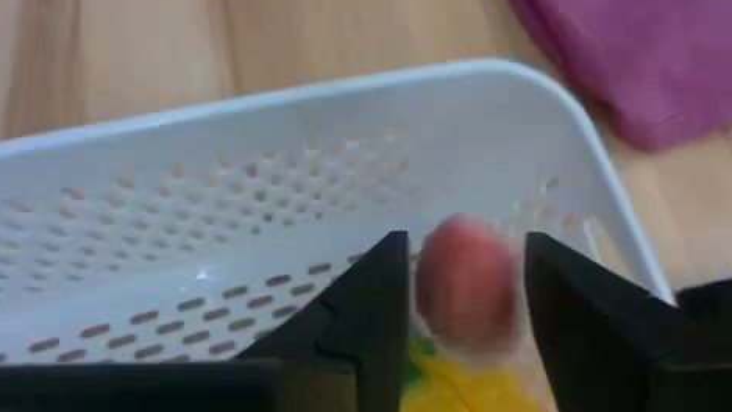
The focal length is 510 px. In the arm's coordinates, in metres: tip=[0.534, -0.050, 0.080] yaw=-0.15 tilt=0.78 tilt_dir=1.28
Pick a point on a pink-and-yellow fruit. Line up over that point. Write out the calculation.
Pink-and-yellow fruit: at (464, 292)
Spot straight below the gripper: (480, 253)
Gap right in the picture ≈ -0.004 m
Gap up in the picture ≈ -0.009 m
Picture right, in the arm's axes = (cos(yaw), sin(yaw)) = (cos(-0.15), sin(-0.15)) = (0.989, -0.149)
Picture up, in the arm's axes = (-sin(yaw), cos(yaw)) = (0.149, 0.989)
Move = gap right * picture right + gap up * picture up = -0.004 * (0.989, -0.149) + (-0.009) * (0.149, 0.989) = (-0.005, -0.008) m
Target = tip + move = (0.534, -0.050) + (-0.005, -0.008) = (0.529, -0.058) m
Distance to move = sqrt((-0.005)^2 + (-0.008)^2) = 0.009 m
Lined up already (within 0.02 m)? 0.009 < 0.02, so yes
